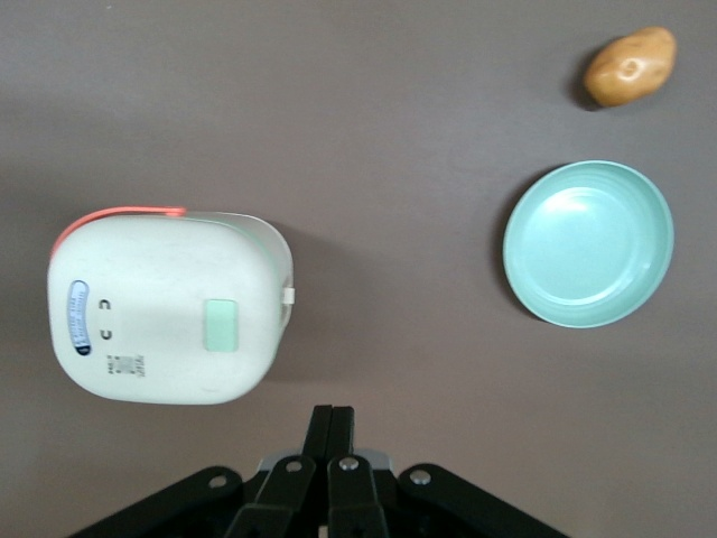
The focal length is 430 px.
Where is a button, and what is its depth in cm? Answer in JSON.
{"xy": [220, 311], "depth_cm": 34.5}
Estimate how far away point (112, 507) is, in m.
0.578
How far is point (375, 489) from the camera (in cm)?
10.0
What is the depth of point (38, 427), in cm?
55.5
